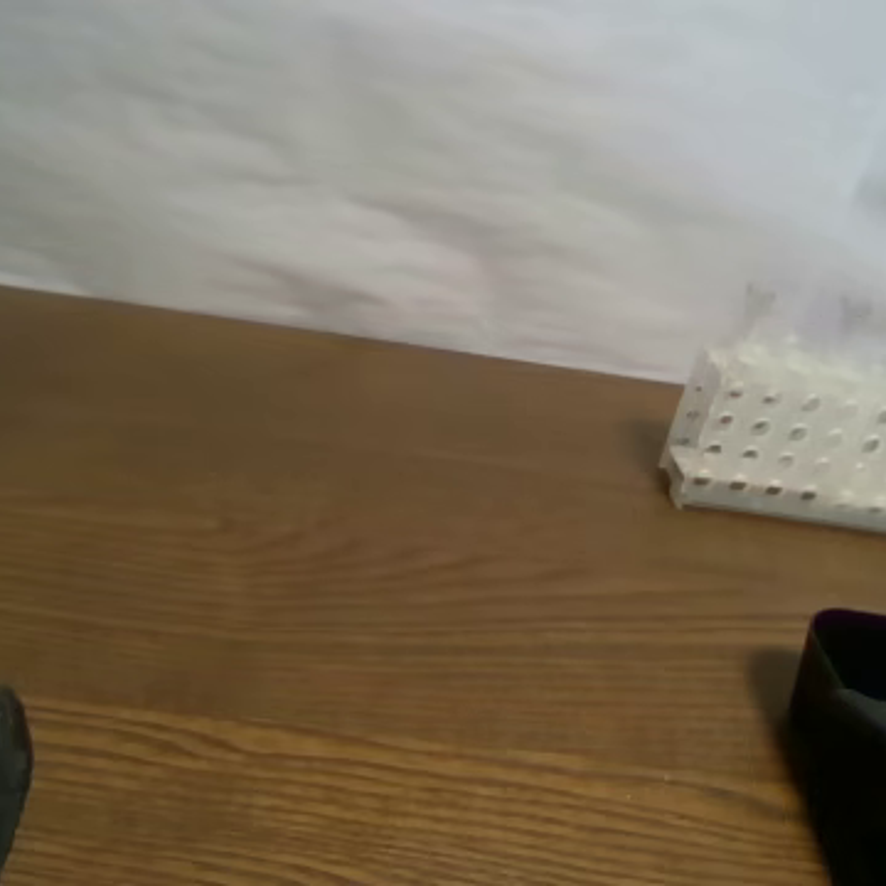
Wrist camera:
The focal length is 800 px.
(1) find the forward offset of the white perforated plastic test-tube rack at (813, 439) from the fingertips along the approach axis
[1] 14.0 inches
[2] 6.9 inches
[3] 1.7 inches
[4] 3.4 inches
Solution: [1] 14.0 inches
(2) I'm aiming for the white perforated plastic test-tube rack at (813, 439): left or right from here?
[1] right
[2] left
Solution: [1] right
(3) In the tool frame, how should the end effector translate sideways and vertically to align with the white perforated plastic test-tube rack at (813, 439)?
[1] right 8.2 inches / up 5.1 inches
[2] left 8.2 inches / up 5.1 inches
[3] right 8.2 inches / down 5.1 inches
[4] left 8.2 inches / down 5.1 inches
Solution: [3] right 8.2 inches / down 5.1 inches
